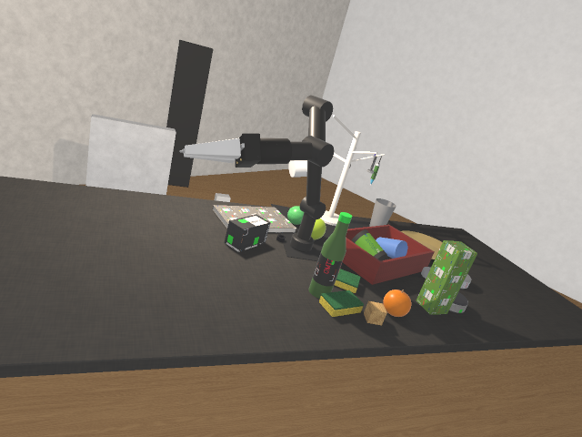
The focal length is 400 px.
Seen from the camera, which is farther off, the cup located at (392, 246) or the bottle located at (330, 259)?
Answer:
the cup
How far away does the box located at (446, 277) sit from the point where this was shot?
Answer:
roughly 108.0 centimetres
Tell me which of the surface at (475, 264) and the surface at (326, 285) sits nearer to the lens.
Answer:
the surface at (326, 285)
